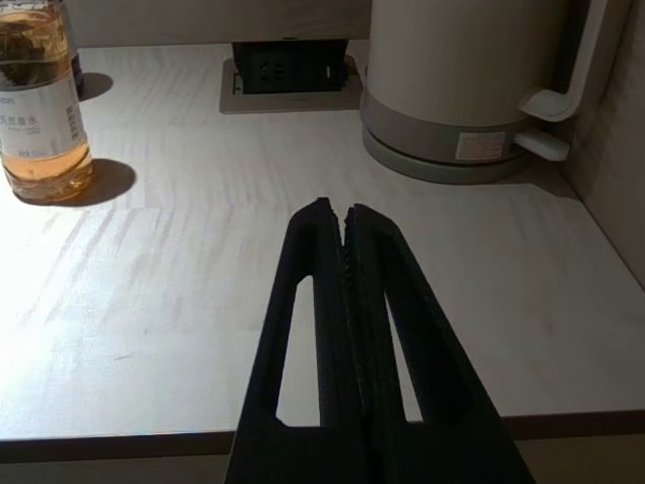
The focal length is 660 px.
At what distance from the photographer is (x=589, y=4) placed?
40.3cm

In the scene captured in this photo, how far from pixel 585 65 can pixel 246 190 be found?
24.4 centimetres

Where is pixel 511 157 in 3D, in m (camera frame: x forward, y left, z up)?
(0.500, -0.141, 0.064)

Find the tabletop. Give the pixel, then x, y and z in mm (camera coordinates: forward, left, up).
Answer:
[150, 292], at (403, 106, -31)

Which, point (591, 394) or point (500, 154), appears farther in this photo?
point (500, 154)

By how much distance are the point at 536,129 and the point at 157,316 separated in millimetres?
298

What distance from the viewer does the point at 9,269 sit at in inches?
16.44

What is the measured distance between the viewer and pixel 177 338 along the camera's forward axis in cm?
37.3

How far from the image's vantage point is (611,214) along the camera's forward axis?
1.455 feet

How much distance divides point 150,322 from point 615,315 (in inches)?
10.75

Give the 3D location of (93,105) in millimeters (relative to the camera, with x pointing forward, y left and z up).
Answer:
(609, 213, 128)

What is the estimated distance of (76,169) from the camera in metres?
0.479

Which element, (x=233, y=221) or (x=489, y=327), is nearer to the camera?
(x=489, y=327)

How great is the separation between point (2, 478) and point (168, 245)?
17.5 centimetres

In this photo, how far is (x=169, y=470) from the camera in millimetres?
327

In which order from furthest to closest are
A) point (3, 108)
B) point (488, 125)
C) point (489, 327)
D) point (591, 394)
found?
point (488, 125) > point (3, 108) > point (489, 327) > point (591, 394)

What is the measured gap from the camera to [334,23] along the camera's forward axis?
731 millimetres

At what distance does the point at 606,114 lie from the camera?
1.446 ft
